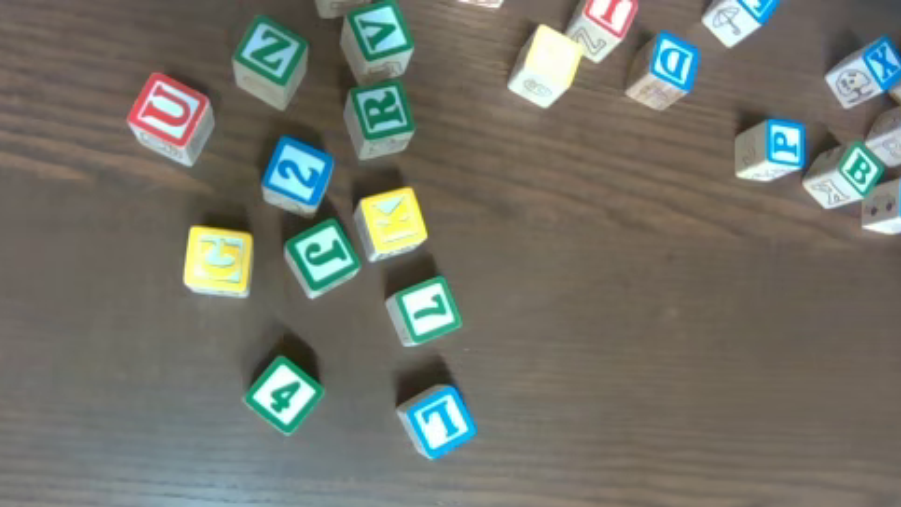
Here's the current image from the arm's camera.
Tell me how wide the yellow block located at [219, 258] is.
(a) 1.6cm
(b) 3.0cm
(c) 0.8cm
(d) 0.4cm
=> b
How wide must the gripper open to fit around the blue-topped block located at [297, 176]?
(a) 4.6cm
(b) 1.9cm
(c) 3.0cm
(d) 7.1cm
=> c
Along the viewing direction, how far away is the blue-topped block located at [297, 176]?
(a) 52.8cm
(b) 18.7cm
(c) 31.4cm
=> c
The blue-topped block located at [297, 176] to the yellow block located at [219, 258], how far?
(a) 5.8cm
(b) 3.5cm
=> a
